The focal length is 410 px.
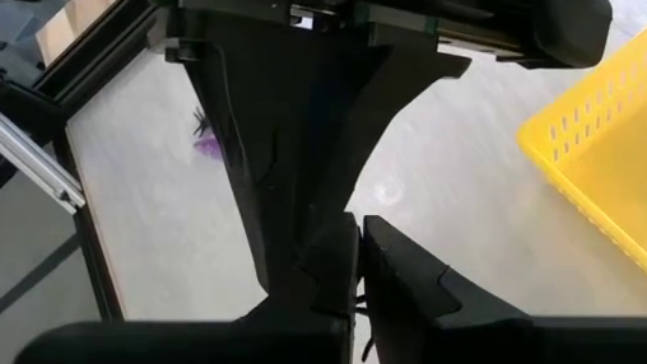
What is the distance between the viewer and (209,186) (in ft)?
1.11

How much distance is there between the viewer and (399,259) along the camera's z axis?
0.08 metres

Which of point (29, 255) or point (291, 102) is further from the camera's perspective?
point (29, 255)

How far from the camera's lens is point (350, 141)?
111mm

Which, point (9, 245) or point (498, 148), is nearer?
point (498, 148)

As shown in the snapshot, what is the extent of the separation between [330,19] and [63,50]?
50.5 centimetres

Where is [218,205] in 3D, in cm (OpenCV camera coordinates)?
(-8.3, 1.8, 33.0)

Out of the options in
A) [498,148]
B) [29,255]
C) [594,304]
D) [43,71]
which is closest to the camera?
[594,304]

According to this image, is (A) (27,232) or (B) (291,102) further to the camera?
(A) (27,232)

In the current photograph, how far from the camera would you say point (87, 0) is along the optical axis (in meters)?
0.50

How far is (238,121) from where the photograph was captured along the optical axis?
98mm

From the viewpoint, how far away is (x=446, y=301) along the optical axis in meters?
0.06

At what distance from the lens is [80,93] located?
437mm

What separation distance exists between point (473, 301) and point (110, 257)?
0.37 metres

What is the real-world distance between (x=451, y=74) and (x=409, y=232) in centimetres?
16.4

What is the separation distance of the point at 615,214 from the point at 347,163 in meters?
0.18

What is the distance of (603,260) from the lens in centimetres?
21.5

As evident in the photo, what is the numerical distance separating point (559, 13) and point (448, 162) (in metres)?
0.16

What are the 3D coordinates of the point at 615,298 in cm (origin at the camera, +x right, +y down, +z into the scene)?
(14.8, 5.9, 20.8)

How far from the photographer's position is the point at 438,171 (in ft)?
0.87

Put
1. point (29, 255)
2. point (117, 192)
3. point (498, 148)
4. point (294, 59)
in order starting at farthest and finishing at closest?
point (29, 255) > point (117, 192) > point (498, 148) > point (294, 59)

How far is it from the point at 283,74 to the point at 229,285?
236 mm

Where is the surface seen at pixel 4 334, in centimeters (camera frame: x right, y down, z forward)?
(-110.2, 52.5, 145.3)
